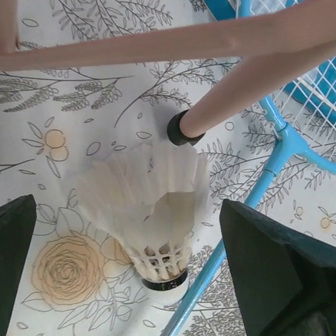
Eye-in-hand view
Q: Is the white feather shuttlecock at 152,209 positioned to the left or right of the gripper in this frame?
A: right
